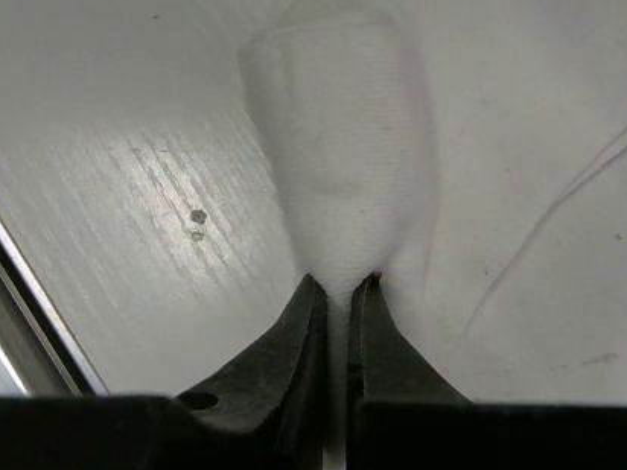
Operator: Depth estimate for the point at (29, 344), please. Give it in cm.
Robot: About 16.7 centimetres.
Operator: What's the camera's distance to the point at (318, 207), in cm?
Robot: About 13.3 centimetres.
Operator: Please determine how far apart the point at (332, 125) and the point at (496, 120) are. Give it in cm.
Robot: About 5.2 centimetres.
